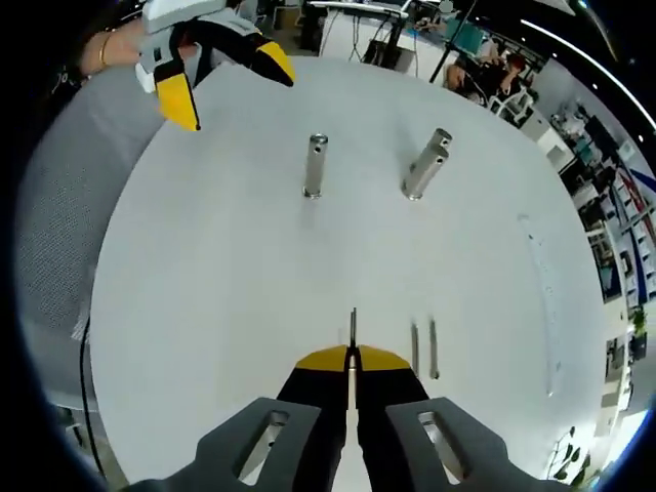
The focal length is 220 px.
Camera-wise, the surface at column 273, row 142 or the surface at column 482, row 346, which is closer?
the surface at column 482, row 346
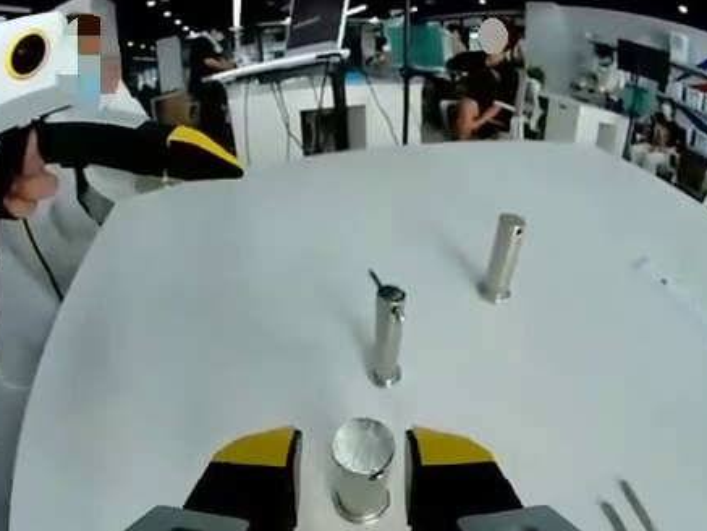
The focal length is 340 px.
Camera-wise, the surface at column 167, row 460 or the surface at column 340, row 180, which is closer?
the surface at column 167, row 460
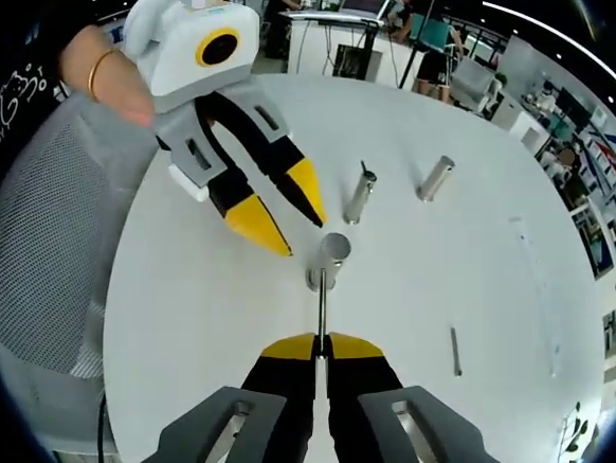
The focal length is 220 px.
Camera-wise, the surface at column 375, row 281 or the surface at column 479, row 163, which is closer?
the surface at column 375, row 281
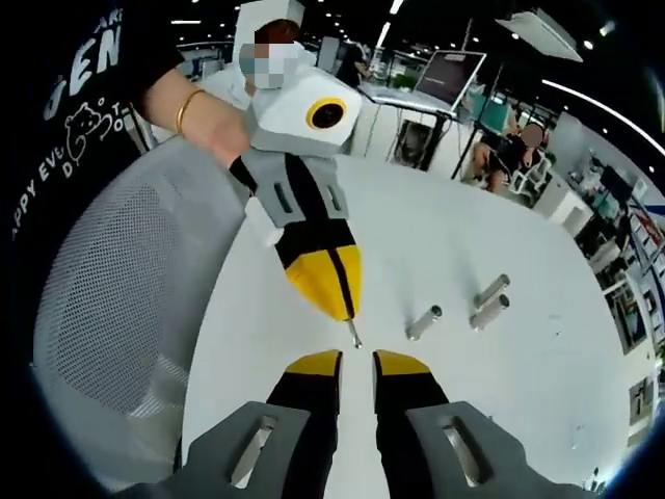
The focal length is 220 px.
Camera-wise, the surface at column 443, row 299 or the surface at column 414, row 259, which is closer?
the surface at column 443, row 299
